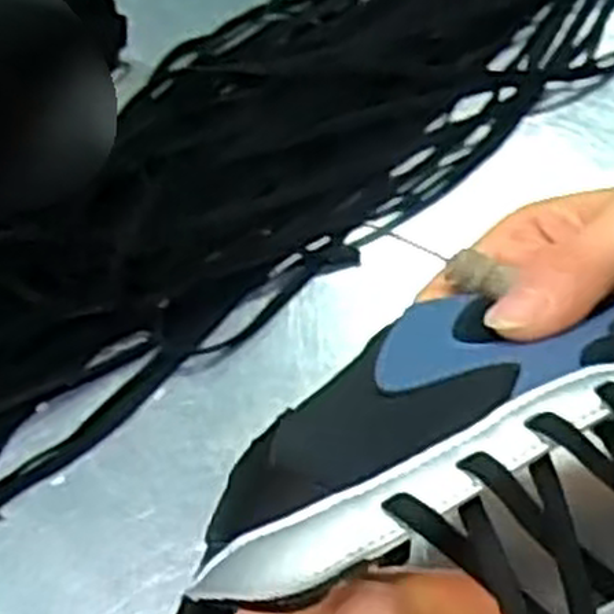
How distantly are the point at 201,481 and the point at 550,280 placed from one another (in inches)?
7.51

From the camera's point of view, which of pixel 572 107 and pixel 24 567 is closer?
pixel 24 567

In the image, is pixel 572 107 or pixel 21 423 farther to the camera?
pixel 572 107

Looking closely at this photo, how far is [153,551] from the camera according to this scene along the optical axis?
0.391 m

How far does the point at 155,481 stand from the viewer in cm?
40.5

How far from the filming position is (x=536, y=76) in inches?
17.98

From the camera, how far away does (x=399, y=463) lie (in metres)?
0.229

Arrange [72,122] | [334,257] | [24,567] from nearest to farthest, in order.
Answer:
[24,567], [334,257], [72,122]

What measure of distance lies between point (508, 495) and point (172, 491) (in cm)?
20.6

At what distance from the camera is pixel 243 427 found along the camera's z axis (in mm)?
412

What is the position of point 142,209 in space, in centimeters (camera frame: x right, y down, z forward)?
(-6.9, -4.1, 43.5)

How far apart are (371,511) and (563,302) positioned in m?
0.081

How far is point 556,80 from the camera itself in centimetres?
46.4

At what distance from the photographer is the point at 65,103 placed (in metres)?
0.491

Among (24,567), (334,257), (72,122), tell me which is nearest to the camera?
(24,567)

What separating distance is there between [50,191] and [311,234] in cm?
13.3

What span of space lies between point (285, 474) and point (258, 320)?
0.630 feet

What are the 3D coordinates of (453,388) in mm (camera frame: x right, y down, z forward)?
(36, 20, 246)

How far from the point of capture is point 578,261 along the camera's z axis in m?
0.265

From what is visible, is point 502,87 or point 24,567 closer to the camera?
point 24,567

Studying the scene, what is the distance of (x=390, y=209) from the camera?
450 mm

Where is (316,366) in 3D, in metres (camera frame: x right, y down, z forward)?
(0.004, 0.025, 0.420)

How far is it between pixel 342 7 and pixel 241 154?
9.9cm
